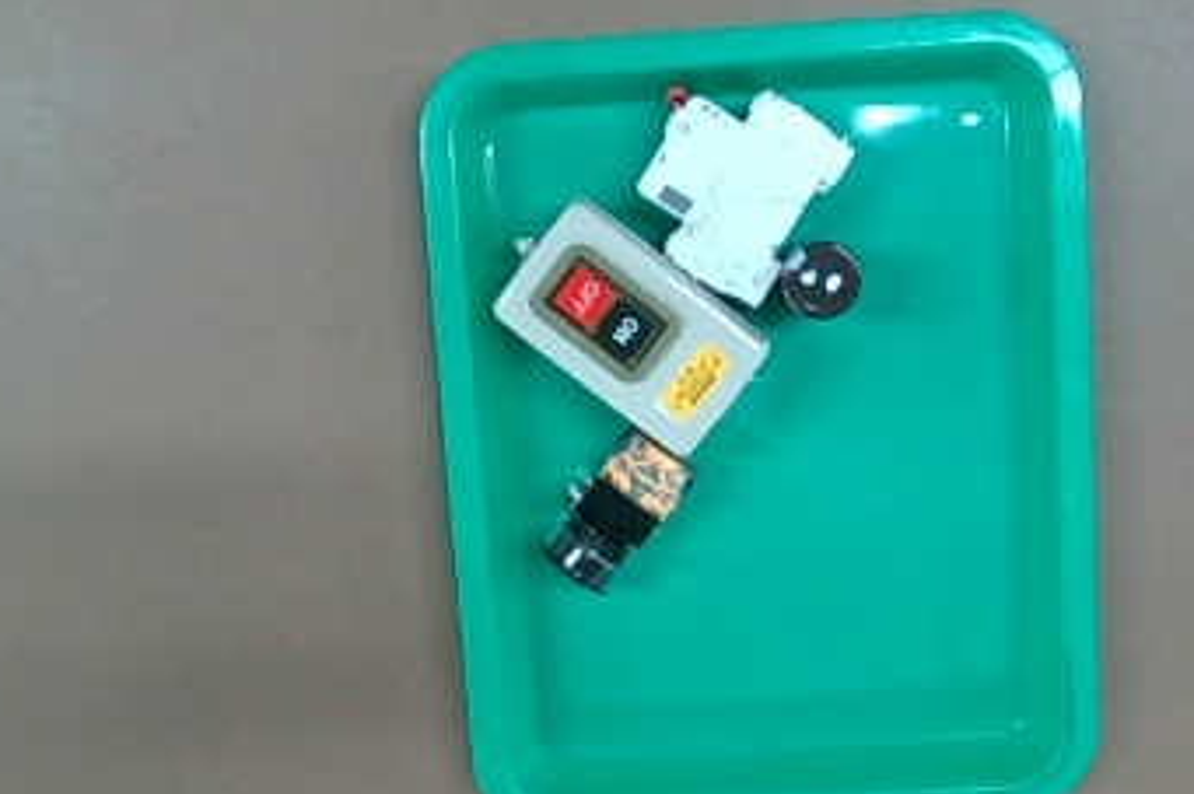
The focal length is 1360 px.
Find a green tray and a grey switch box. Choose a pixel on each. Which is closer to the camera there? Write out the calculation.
Green tray: pixel (747, 750), depth ≈ 59.7 cm
Grey switch box: pixel (632, 330), depth ≈ 52.5 cm
Compare the depths: 52.5 < 59.7
Closer: grey switch box
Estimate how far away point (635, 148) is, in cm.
56.4
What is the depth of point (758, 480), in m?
0.584
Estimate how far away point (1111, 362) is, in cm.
57.6
